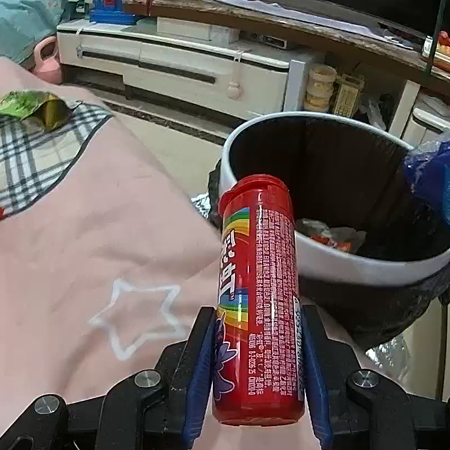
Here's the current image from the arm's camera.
Along the camera's viewing axis, the red candy tube @ (257, 368) is 9 centimeters out.
